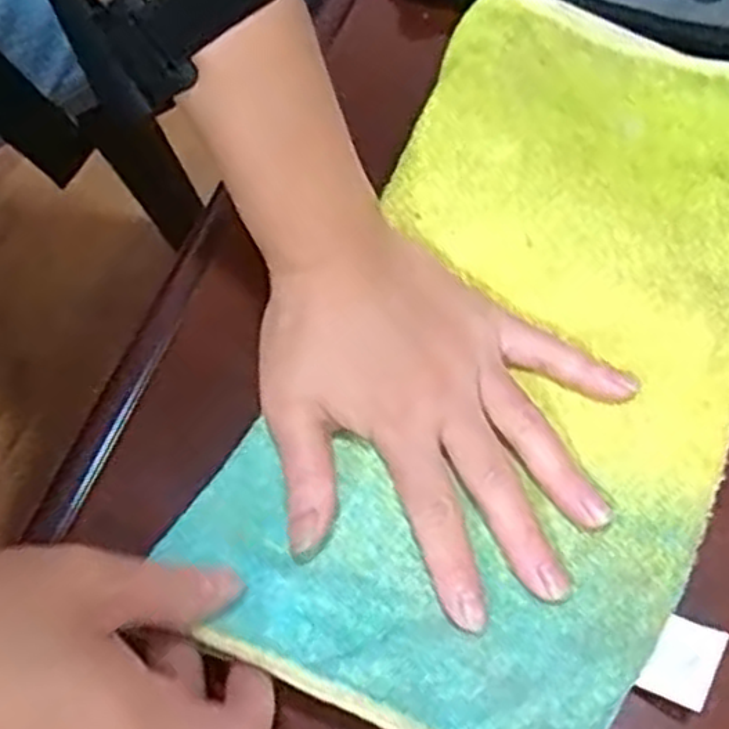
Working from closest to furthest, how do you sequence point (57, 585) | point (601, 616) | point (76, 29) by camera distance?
point (57, 585) < point (601, 616) < point (76, 29)

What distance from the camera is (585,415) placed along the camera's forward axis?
0.356 m

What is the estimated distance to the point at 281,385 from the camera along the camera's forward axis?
34.3cm

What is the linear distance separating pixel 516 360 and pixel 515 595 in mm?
91

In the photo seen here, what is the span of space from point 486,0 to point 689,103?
106mm

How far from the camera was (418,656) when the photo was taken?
1.025 feet

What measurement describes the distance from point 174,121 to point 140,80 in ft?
1.609

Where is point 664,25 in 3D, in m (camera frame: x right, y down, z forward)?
(0.142, -0.159, 0.428)

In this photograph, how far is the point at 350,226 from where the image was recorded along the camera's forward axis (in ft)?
1.135

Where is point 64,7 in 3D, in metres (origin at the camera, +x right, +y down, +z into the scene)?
(-0.112, -0.134, 0.358)

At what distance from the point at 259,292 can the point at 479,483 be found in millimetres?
410

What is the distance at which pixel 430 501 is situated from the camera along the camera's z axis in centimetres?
33.1

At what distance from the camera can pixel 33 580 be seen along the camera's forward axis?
0.846 ft

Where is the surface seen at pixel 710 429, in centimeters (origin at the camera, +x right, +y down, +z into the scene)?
(13.0, 2.4, 33.9)

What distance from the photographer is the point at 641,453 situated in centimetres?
34.4

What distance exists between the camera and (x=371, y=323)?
13.37 inches

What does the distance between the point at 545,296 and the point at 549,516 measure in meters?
0.092

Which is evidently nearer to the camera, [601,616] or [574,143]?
[601,616]

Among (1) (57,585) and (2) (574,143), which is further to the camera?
(2) (574,143)

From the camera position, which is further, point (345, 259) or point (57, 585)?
point (345, 259)

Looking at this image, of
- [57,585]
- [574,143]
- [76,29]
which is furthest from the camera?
[574,143]

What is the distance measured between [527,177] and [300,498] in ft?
0.569

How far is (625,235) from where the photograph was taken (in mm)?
383
